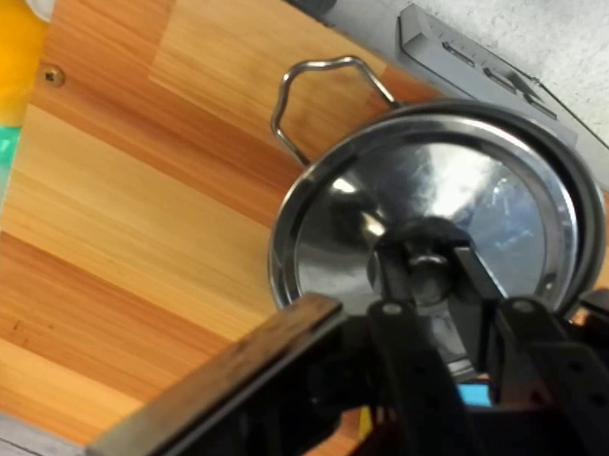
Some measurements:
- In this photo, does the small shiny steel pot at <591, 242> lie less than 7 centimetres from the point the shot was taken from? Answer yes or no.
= No
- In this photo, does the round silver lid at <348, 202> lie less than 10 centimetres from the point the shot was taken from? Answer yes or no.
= No
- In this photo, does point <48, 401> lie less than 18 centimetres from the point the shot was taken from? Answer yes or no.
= No
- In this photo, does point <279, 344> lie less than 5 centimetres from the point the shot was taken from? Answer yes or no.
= No
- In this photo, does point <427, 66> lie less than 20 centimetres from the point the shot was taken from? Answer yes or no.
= No
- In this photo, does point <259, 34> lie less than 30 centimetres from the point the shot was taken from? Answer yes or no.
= Yes
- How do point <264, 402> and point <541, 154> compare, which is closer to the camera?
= point <264, 402>
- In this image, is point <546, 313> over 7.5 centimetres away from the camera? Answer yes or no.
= Yes
